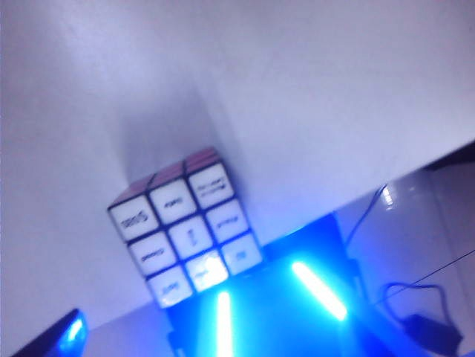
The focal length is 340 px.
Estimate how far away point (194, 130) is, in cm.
21.3
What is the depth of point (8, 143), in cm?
19.7
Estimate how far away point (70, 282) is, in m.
0.219
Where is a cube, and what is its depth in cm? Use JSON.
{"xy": [154, 254], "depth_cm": 16.3}
